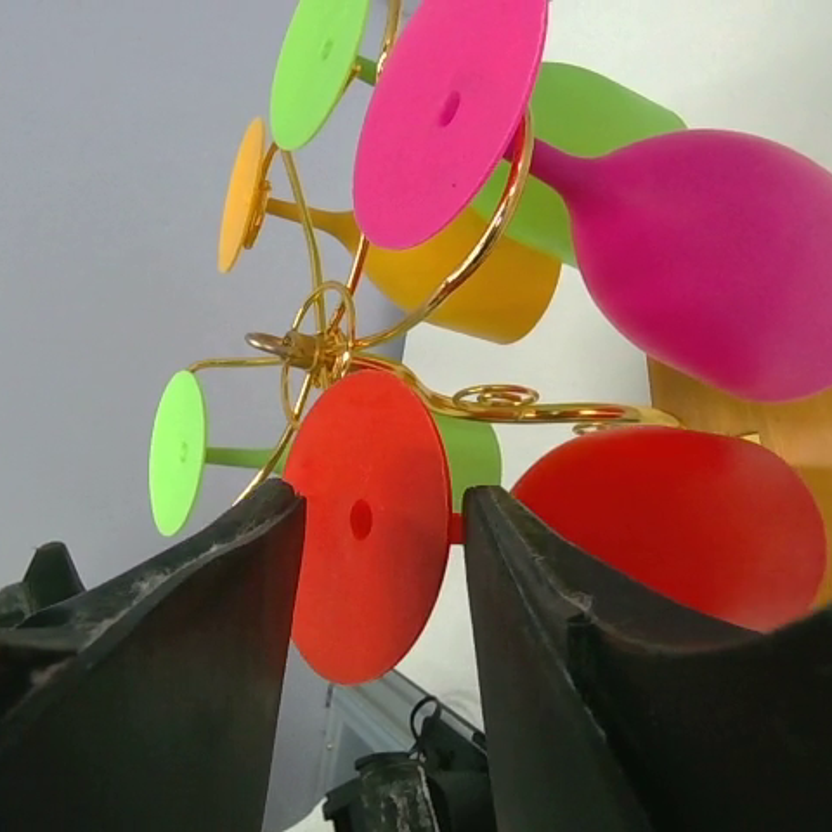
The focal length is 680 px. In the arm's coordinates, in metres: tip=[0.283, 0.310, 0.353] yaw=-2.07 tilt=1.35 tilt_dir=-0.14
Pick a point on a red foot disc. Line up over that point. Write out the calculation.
Red foot disc: at (370, 546)
Going straight down, the gripper lands at: (388, 496)
Gap right in the picture ≈ -0.008 m
Gap up in the picture ≈ -0.010 m
Picture right, in the arm's axes = (cos(yaw), sin(yaw)) = (cos(-2.07), sin(-2.07)) = (-0.479, -0.878)
Picture up, in the arm's axes = (-sin(yaw), cos(yaw)) = (0.878, -0.479)
Move = gap right × picture right + gap up × picture up = -0.008 × (-0.479, -0.878) + (-0.010) × (0.878, -0.479) = (-0.005, 0.012) m
Goal = tip + move = (0.283, 0.310) + (-0.005, 0.012) = (0.278, 0.322) m
Distance to move = √((-0.005)² + 0.012²) = 0.013 m
Lined up already (within 0.02 m)? 0.013 < 0.02, so yes
